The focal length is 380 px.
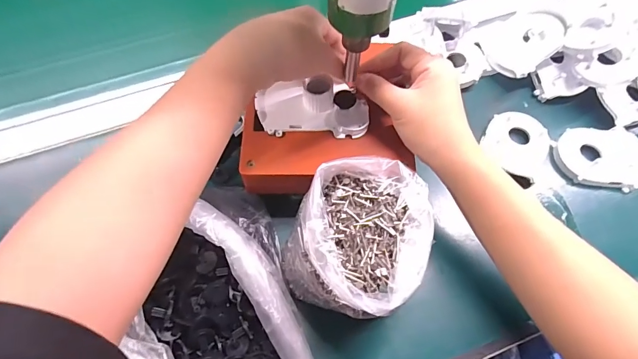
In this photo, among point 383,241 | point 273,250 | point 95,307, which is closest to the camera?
point 95,307

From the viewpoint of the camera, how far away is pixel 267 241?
0.33 m

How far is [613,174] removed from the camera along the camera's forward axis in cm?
38.6

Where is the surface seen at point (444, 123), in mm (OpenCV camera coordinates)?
(95, -43, 286)

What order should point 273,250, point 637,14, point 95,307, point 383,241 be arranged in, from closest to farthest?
point 95,307 < point 383,241 < point 273,250 < point 637,14

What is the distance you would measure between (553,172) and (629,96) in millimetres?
137

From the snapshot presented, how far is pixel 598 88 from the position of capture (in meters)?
0.41

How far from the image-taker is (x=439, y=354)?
326 mm

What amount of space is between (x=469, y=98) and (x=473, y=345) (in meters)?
0.27

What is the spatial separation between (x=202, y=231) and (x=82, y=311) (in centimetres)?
12.5

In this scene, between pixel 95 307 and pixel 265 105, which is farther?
pixel 265 105

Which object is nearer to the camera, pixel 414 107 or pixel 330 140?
pixel 414 107

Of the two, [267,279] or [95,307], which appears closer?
[95,307]

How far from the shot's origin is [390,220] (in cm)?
29.0

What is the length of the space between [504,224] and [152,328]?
0.912ft

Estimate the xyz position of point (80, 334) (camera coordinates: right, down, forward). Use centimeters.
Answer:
(-11.0, 7.1, 17.2)

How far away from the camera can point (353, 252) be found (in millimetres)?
275

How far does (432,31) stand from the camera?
0.43m

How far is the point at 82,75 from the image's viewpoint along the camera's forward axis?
19.89 inches

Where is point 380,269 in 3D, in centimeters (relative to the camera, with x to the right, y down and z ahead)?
(4.4, 6.4, 26.8)

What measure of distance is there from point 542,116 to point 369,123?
0.24 metres

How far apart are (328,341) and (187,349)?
0.12m

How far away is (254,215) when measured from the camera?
33.7cm
